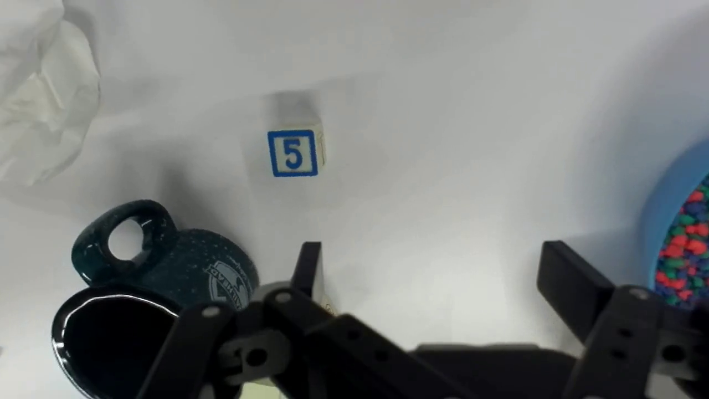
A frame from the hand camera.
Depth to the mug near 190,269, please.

265 mm.

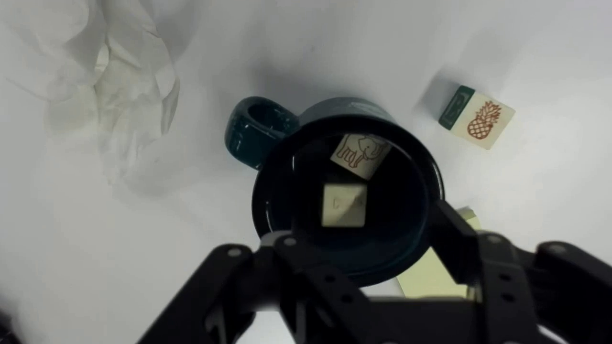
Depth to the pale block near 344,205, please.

234 mm.

